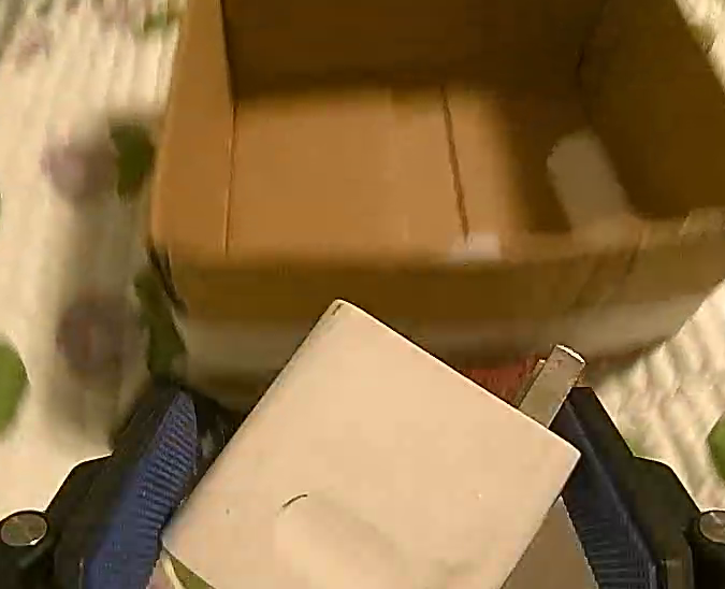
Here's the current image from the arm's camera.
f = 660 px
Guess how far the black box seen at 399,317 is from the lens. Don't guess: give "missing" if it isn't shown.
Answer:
missing
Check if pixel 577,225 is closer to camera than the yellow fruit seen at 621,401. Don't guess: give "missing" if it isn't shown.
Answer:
missing
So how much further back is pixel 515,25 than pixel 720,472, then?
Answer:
about 3.4 inches
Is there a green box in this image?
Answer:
no
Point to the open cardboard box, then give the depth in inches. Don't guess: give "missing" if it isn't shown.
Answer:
288,10, 12.5 inches
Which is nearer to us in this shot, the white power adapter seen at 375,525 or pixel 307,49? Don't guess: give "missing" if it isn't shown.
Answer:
the white power adapter seen at 375,525
